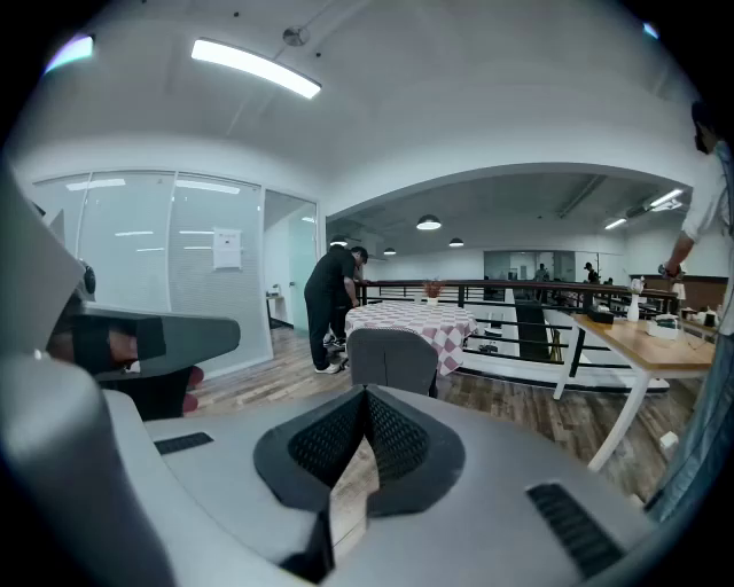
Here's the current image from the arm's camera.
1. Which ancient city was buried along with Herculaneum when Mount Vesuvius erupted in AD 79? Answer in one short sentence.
Pompeii was buried by the eruption.
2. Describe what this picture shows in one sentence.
A wide-angle view past a grey gripper shows a bright room with a wood-look floor, where a person in dark clothes bends over beside a table with a checkered cloth and another person stands at the right edge.
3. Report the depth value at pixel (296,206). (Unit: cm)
258 centimeters
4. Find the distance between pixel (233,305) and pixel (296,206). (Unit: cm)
185 centimeters
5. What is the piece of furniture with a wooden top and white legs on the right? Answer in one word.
Table
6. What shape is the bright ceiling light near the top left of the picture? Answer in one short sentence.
It is a long, narrow rectangle.
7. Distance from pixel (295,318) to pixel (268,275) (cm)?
162 centimeters
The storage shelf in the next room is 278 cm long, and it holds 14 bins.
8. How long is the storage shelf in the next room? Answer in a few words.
278 cm
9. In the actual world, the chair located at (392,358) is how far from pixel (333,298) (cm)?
131 centimeters
